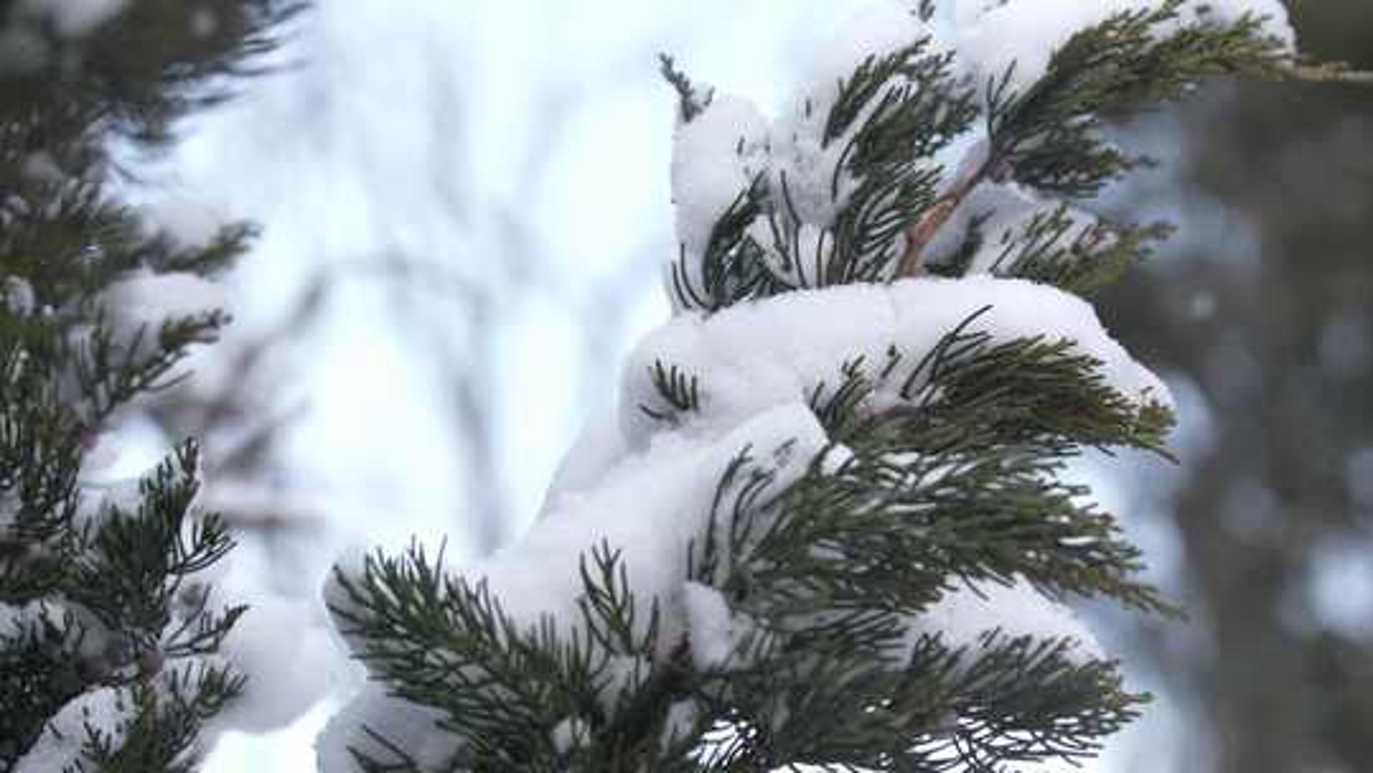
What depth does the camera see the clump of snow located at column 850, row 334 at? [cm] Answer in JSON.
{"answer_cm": 66.4}
